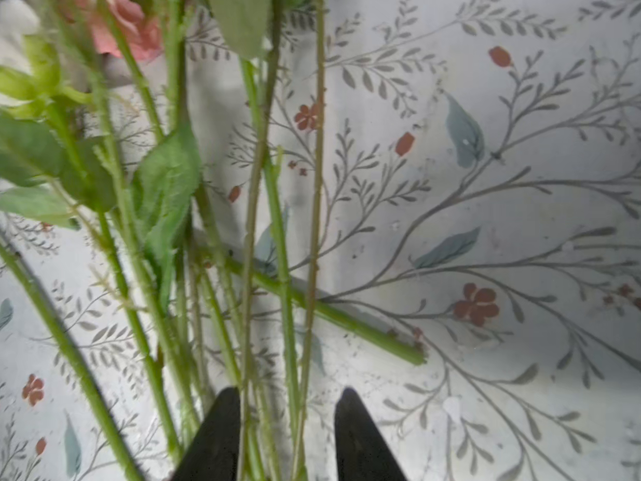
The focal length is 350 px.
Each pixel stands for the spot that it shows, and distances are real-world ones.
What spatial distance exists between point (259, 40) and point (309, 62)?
43 mm

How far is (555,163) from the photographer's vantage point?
0.14 meters

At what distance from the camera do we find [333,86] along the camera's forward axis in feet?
0.54

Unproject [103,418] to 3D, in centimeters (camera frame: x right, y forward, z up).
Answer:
(-11.6, 18.2, -8.7)

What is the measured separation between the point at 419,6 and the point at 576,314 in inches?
5.30

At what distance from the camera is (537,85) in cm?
14.5

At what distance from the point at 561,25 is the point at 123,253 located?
0.749 ft

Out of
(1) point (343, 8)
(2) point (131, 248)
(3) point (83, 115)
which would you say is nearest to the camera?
(2) point (131, 248)

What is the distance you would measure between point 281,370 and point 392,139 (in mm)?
110

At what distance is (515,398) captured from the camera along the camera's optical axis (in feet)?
0.47

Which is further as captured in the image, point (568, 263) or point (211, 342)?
point (211, 342)

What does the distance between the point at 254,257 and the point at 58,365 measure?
13.6 cm

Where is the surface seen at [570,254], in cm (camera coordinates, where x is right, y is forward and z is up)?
(9.3, 14.1, -0.4)

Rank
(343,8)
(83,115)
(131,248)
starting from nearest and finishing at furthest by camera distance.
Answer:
(131,248) < (343,8) < (83,115)

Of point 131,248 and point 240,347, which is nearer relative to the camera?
point 131,248

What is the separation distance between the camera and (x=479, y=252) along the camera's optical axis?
5.83 inches

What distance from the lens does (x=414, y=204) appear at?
0.15 m

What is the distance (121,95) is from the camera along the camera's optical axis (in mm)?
192

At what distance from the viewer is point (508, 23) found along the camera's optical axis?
0.484 feet

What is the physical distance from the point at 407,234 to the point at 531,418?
77 mm

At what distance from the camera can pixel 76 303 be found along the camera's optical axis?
0.19 m

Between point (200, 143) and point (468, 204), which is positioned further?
point (200, 143)

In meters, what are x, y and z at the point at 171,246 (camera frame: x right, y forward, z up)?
(-0.061, 0.137, -0.002)
